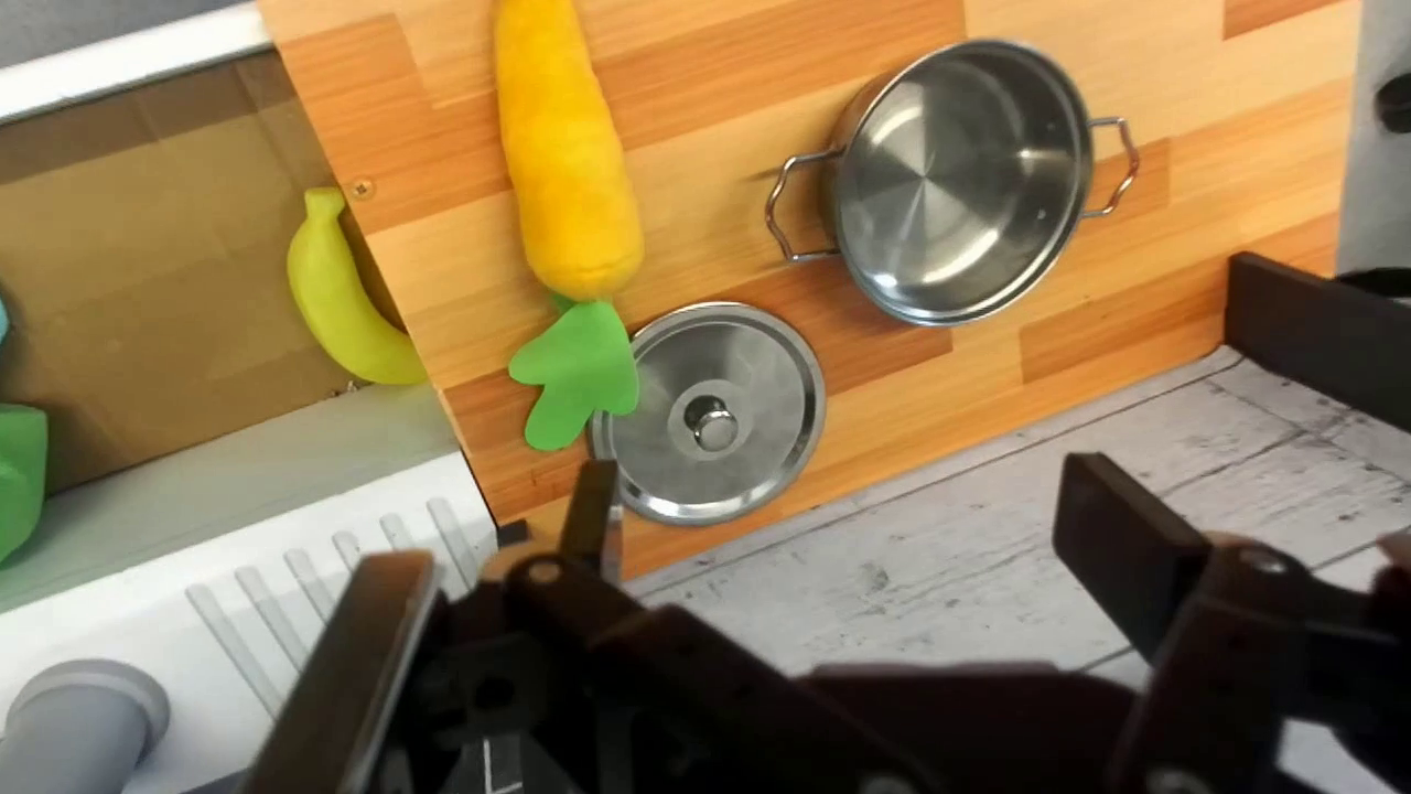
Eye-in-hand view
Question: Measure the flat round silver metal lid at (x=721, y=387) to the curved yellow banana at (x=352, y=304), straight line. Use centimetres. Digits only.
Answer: 16.6

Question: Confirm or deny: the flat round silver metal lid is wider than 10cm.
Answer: Nope.

